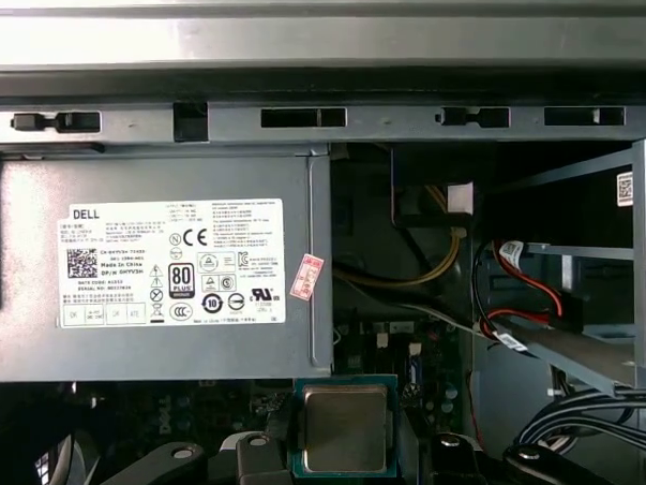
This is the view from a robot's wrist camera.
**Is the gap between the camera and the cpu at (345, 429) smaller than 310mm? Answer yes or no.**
Yes.

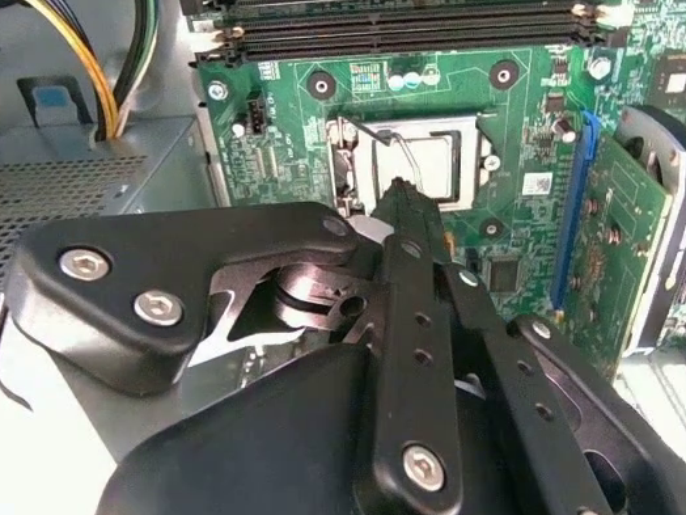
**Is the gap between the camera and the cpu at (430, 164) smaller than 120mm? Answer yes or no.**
No.

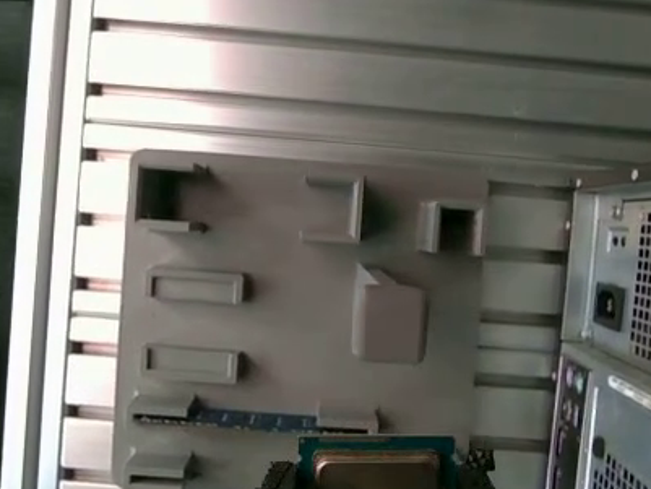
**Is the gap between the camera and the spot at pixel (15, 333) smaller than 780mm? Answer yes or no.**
Yes.

